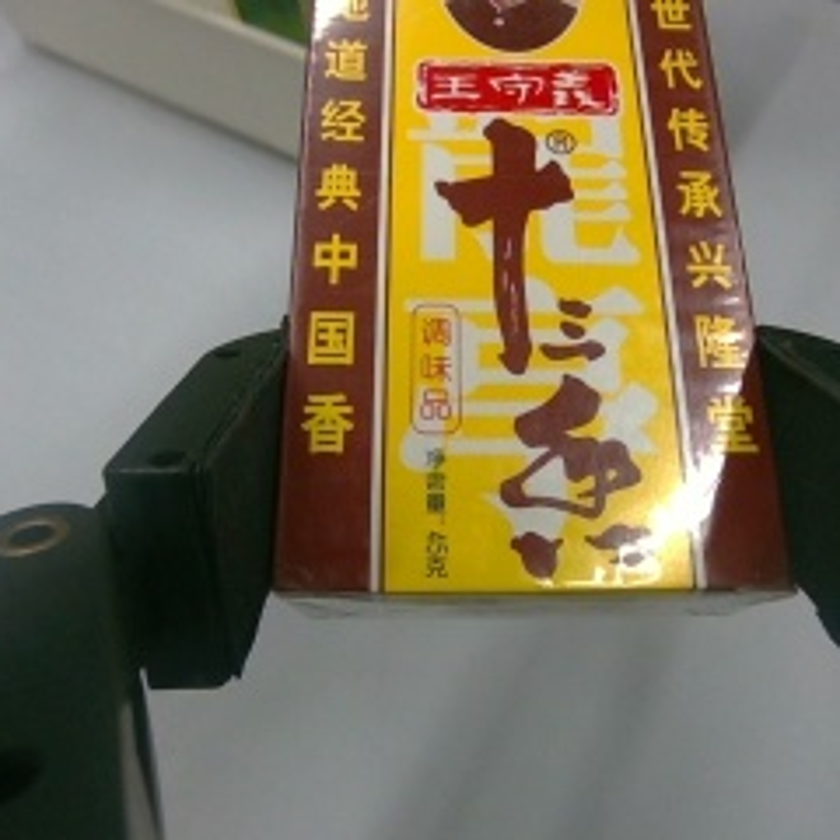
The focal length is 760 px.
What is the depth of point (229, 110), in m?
0.246
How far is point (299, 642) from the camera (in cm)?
16.9
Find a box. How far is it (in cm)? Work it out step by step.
Position in the image: (526, 439)
Endpoints: (292, 306), (747, 306)
Apparent size = 747 - 292 = 455 px
Real size ≈ 5.4 cm
Depth = focal length × real size / apparent size = 760 × 5.4 / 455 = 9.0 cm
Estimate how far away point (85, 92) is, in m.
0.276
